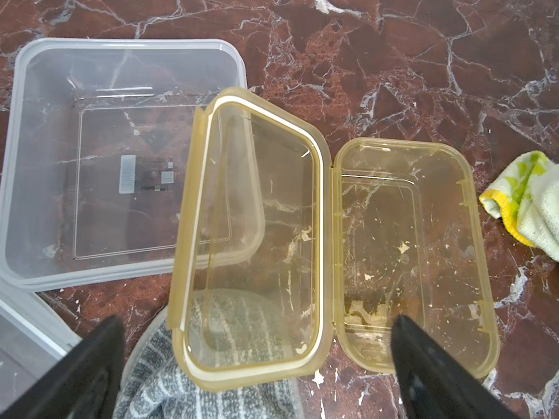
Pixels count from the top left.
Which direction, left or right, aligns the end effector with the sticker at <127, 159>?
left

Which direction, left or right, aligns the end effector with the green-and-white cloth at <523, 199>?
right

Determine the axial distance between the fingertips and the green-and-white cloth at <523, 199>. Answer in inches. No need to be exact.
8 inches

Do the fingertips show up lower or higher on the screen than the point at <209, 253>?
lower

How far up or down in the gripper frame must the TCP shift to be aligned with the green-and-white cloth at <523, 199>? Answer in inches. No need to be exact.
3 inches down

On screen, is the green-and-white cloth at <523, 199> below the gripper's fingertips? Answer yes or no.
no

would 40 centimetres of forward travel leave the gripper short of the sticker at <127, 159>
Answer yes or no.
no

